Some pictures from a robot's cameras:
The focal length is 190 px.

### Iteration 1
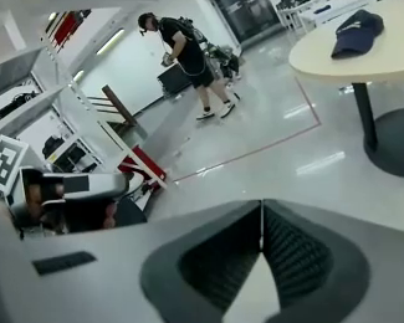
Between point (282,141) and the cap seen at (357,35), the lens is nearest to the cap seen at (357,35).
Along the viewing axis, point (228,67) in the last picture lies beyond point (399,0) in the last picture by 10 feet.
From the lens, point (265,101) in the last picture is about 7 feet away.

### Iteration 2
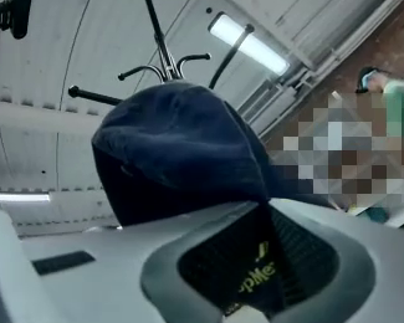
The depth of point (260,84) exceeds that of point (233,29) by 4 feet.
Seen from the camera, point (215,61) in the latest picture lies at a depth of 7 feet.
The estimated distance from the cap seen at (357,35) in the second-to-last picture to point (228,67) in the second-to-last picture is 12 feet.
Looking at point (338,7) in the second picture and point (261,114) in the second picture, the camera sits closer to point (338,7) in the second picture.
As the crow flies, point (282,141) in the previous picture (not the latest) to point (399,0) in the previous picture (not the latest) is 4 feet.
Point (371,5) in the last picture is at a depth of 5 feet.
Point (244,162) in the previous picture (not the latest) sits 5 feet from the camera.
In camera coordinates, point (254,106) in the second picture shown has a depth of 9 feet.
